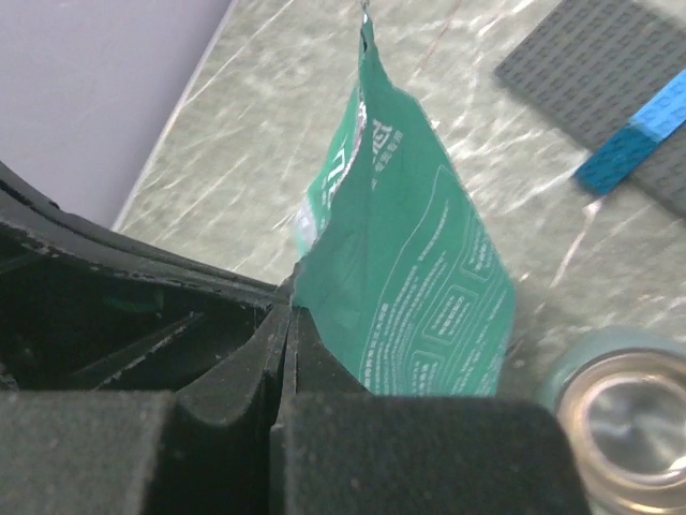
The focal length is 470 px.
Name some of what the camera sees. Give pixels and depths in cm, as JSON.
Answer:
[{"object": "bowl", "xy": [656, 424], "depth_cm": 40.1}]

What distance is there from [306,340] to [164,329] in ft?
0.16

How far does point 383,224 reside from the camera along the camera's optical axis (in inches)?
7.24

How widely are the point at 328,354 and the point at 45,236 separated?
7.3 cm

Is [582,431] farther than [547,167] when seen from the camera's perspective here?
No

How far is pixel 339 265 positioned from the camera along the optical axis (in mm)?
162

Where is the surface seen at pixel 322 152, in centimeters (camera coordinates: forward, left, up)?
(54.5, 2.5, 12.2)

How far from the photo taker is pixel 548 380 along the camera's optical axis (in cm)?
42.1

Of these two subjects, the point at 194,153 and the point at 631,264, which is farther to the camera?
the point at 194,153

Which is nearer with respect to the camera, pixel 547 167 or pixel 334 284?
pixel 334 284

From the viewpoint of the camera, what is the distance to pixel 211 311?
0.14m

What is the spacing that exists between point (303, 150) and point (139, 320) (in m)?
0.45

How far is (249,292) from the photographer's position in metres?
0.15

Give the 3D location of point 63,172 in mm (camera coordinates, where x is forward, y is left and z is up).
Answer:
(560, 354, 108)

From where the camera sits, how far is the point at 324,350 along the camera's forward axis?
0.10 m

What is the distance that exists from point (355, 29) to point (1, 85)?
39.5cm

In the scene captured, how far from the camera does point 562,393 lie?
39.5 centimetres

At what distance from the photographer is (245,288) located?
148 mm
